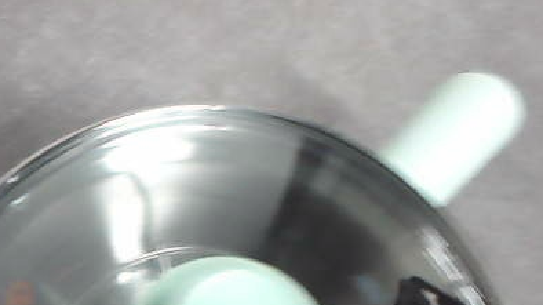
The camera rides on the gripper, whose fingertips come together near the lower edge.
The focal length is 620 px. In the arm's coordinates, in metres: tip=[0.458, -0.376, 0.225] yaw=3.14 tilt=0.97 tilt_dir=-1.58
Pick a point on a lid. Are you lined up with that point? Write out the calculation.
Lid: at (152, 191)
Going straight down, the gripper lands at: (197, 300)
Error right in the image ≈ -0.013 m
Error up in the image ≈ 0.057 m
Image right, in the arm's axes = (cos(yaw), sin(yaw)) = (cos(3.14), sin(3.14)) = (-1.000, 0.002)
Image up, in the arm's axes = (-sin(yaw), cos(yaw)) = (-0.002, -1.000)
Move = error right × image right + error up × image up = -0.013 × (-1.000, 0.002) + 0.057 × (-0.002, -1.000) = (0.013, -0.057) m
Goal = tip + move = (0.458, -0.376) + (0.013, -0.057) = (0.471, -0.433) m
Distance to move = √(0.013² + (-0.057)²) = 0.058 m
Lined up (within 0.02 m)? 0.058 ≥ 0.02, so no
